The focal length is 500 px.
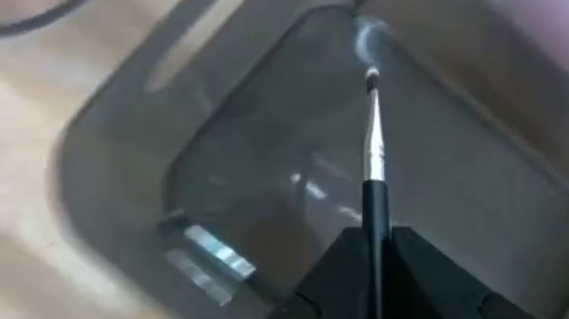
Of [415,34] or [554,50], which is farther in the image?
[415,34]

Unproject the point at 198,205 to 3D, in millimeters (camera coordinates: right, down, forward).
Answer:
(-34, 19, 209)

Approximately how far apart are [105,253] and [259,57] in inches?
3.97

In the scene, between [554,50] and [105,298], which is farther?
[105,298]

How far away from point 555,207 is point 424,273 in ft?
0.566

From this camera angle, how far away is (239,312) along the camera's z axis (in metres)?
0.205

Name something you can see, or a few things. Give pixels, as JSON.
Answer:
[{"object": "thin dark brush", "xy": [373, 190]}]

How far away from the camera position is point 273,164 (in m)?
0.213

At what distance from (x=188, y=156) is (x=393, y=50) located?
10.0 cm

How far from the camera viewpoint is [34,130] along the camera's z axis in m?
0.208

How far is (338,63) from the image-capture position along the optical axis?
219 mm

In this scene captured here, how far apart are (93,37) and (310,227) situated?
0.118 m

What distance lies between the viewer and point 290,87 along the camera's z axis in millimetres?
217

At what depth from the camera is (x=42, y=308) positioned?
0.201 m

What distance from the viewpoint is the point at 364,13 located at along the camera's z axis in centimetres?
22.2

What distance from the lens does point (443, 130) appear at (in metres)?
0.219

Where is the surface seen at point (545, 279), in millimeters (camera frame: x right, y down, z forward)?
(118, 54, 214)
